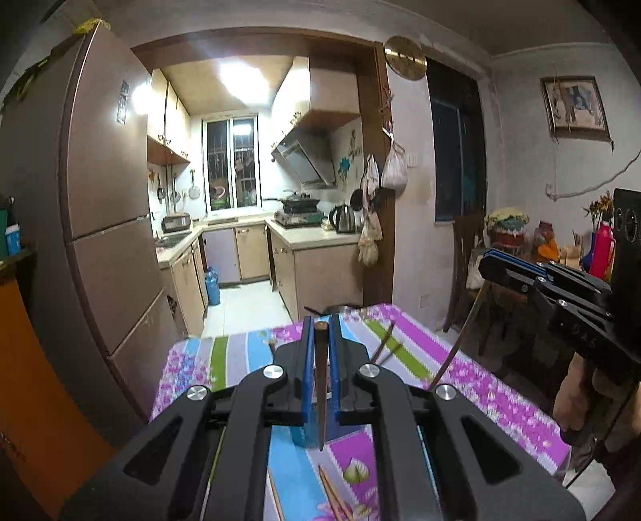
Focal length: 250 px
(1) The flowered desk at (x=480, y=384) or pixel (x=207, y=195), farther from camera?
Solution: Pixel (x=207, y=195).
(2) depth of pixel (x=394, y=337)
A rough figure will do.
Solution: Approx. 0.7 metres.
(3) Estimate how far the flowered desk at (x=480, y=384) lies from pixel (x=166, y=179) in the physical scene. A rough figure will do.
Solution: Approx. 3.5 metres.
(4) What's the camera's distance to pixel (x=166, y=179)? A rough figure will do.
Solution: Approx. 2.6 metres.
